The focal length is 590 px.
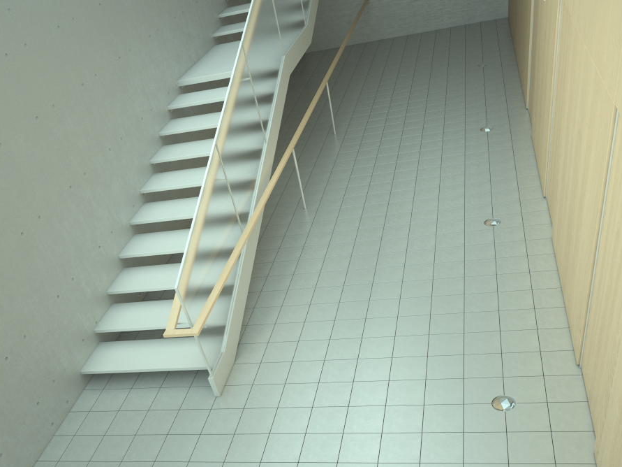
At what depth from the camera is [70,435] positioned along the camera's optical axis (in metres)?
5.31

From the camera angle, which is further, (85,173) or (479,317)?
(85,173)

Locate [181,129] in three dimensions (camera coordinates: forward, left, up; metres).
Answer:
(8.31, 1.64, 1.23)

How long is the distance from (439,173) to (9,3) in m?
5.26

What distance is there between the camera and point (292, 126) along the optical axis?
11797 mm

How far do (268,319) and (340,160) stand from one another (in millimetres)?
4121

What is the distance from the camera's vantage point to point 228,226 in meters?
6.18

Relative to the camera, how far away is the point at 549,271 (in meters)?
6.15

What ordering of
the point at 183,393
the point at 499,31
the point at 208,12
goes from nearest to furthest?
the point at 183,393 < the point at 208,12 < the point at 499,31

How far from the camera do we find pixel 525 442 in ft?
13.8

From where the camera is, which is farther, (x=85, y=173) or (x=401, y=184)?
(x=401, y=184)

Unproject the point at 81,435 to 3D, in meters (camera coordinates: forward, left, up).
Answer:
(5.27, 2.15, -1.82)

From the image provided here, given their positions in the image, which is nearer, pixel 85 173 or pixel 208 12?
pixel 85 173

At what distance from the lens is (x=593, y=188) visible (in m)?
4.46

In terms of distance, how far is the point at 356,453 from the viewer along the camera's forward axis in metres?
4.42

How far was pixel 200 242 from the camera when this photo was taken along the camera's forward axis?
5.50 m

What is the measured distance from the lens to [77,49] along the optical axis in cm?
694

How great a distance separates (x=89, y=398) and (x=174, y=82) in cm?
483

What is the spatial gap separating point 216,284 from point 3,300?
5.92 feet

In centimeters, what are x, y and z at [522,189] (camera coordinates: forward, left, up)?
(785, -262, 51)

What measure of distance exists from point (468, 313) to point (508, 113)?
5270mm

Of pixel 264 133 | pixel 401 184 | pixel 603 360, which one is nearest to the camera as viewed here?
pixel 603 360

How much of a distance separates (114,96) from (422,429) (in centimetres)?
522
